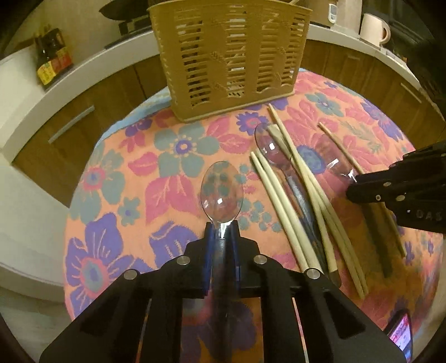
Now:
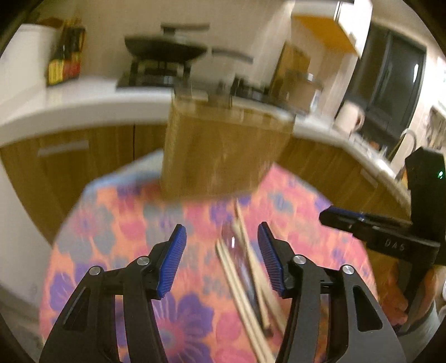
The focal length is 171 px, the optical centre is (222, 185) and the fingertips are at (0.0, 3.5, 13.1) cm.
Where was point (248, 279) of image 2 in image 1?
[301, 194]
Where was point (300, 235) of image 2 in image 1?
[358, 139]
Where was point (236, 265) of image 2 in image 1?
[281, 178]
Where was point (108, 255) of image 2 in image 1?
[117, 203]
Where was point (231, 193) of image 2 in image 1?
[260, 99]
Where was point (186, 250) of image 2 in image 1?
[210, 173]
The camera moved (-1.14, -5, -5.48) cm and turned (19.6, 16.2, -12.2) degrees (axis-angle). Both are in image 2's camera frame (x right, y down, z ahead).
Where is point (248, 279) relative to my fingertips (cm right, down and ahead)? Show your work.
Match in image 1: (301, 194)
Lens distortion: too large to triangulate
Depth by eye ≈ 19.4 cm
Right of the camera ≈ 3.3 cm
Down from the camera ≈ 12.0 cm
Offset = (right, down, depth) - fingertips = (3.3, 12.0, 19.4) - (0.0, 3.5, 13.1) = (3.3, 8.5, 6.3) cm
Would the fingertips close on that exact spot? no
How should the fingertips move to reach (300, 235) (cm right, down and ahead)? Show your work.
Match in image 1: (358, 139)
Lens distortion: too large to triangulate
Depth by eye ≈ 28.2 cm
Right of the camera ≈ 14.4 cm
Down from the camera ≈ 9.2 cm
Offset = (right, down, depth) - fingertips = (14.4, 9.2, 28.2) - (0.0, 3.5, 13.1) = (14.4, 5.7, 15.1) cm
Would the fingertips close on that exact spot? no
